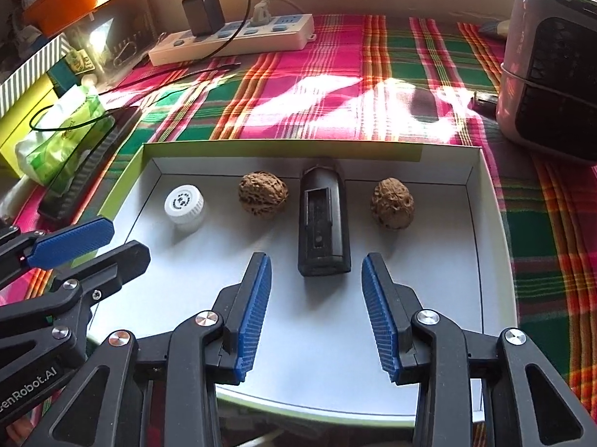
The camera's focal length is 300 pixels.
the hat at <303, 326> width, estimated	hat not found
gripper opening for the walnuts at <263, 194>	2.9 cm
